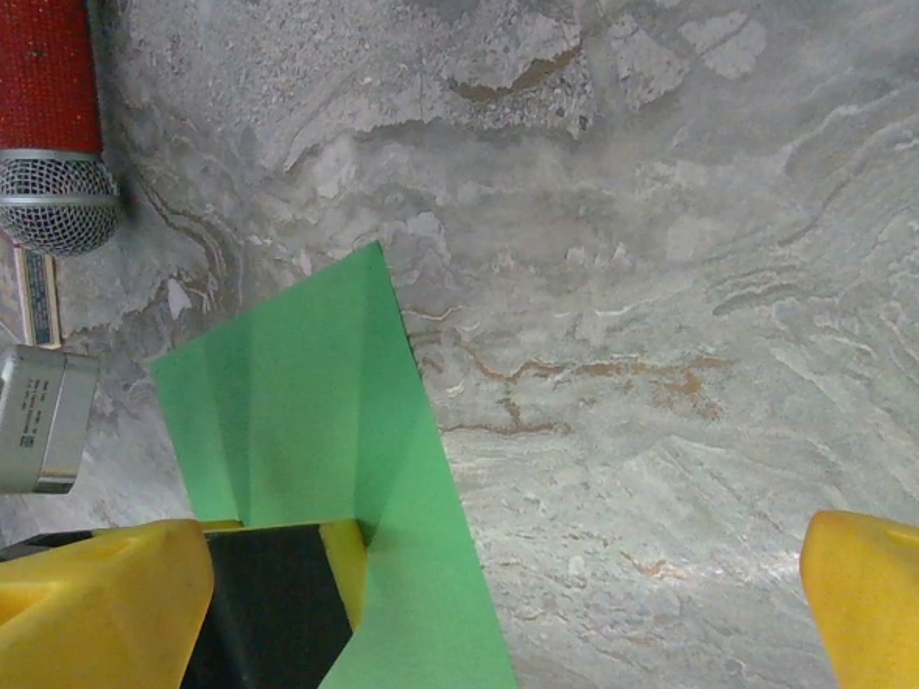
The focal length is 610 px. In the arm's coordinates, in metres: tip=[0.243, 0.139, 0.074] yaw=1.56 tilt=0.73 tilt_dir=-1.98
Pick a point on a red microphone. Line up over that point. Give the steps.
Red microphone: at (59, 204)
Going straight down, the gripper lands at: (674, 431)
Gap right in the picture ≈ -0.259 m
Gap up in the picture ≈ 0.056 m
Picture right, in the arm's axes = (cos(yaw), sin(yaw)) = (cos(1.56), sin(1.56)) = (0.011, 1.000)
Picture up, in the arm's axes = (-sin(yaw), cos(yaw)) = (-1.000, 0.011)
Move = gap right × picture right + gap up × picture up = -0.259 × (0.011, 1.000) + 0.056 × (-1.000, 0.011) = (-0.059, -0.258) m
New position = tip + move = (0.243, 0.139) + (-0.059, -0.258) = (0.184, -0.119) m
Distance to move = √((-0.059)² + (-0.258)²) = 0.265 m
Lined up to begin with (within 0.02 m)? 0.265 ≥ 0.02, so no
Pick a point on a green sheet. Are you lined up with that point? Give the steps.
Green sheet: at (296, 407)
Going straight down, the gripper lands at: (674, 431)
Gap right in the picture ≈ -0.151 m
Gap up in the picture ≈ -0.024 m (measured parallel to the ground, though from here the point appears above the landing spot)
Picture right, in the arm's axes = (cos(yaw), sin(yaw)) = (cos(1.56), sin(1.56)) = (0.011, 1.000)
Picture up, in the arm's axes = (-sin(yaw), cos(yaw)) = (-1.000, 0.011)
Move = gap right × picture right + gap up × picture up = -0.151 × (0.011, 1.000) + (-0.024) × (-1.000, 0.011) = (0.022, -0.151) m
New position = tip + move = (0.243, 0.139) + (0.022, -0.151) = (0.265, -0.012) m
Distance to move = √(0.022² + (-0.151)²) = 0.153 m
Lined up (within 0.02 m)? 0.153 ≥ 0.02, so no
